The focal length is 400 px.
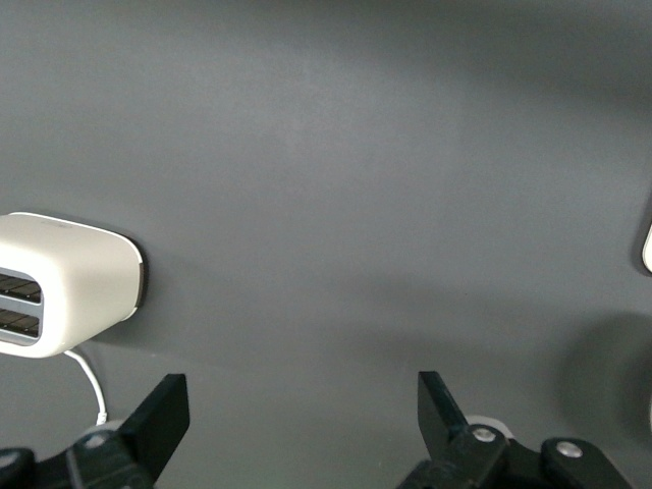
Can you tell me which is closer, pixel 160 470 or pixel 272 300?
pixel 160 470

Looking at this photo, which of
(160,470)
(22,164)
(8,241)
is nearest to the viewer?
(160,470)

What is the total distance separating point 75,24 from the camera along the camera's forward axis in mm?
539

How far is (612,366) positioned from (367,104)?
1.623ft

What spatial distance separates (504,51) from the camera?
0.488 meters

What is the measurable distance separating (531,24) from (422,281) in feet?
1.146

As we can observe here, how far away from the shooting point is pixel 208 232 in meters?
0.573

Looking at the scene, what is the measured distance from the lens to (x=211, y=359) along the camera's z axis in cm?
61.0

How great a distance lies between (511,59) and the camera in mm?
489

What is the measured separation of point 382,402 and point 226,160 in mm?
421

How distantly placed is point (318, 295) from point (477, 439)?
1.550ft

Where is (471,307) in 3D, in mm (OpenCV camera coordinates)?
(199, 82, 551)

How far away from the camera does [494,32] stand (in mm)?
486

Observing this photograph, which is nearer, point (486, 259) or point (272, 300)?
point (486, 259)

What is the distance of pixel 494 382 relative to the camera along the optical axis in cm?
56.7

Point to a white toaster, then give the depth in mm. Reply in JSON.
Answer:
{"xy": [63, 282], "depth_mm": 439}

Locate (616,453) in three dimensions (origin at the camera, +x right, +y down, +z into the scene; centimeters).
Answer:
(41.5, 29.6, 56.6)

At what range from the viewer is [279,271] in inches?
22.51
